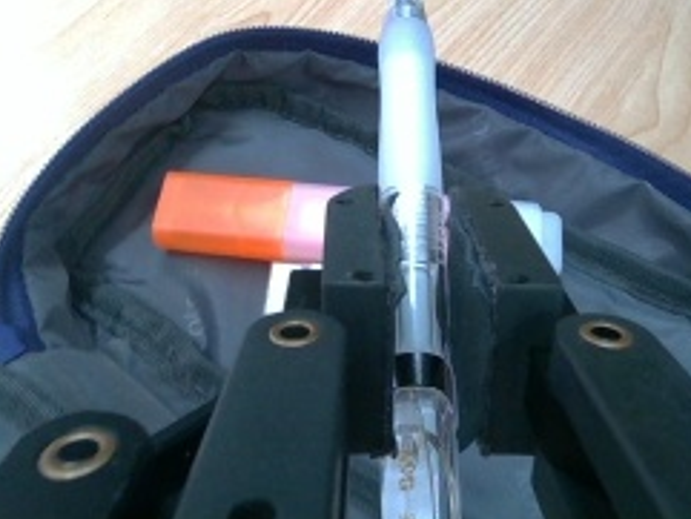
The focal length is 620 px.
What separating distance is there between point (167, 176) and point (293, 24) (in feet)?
0.36

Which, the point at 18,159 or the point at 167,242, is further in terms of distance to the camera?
the point at 18,159

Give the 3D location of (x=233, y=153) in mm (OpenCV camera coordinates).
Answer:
(-36, -35, 205)

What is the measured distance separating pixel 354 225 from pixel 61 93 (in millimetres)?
191

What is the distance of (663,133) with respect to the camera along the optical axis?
23.0 cm

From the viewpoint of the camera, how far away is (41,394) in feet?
0.48

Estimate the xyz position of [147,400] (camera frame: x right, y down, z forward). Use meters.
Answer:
(-0.053, 0.038, 0.169)

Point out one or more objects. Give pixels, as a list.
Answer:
- clear-barrelled silver pen (408, 107)

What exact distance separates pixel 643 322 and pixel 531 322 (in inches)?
4.50

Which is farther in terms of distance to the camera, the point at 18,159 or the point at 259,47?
the point at 18,159

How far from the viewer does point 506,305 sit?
81 mm

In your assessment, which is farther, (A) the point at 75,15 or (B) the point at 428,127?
(A) the point at 75,15

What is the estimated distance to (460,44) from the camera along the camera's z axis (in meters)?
0.26

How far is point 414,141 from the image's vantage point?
4.94 inches

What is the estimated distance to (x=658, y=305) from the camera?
0.18 metres

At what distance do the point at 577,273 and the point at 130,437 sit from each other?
0.506ft

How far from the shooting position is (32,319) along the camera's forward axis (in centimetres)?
16.3

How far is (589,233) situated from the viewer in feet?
0.62
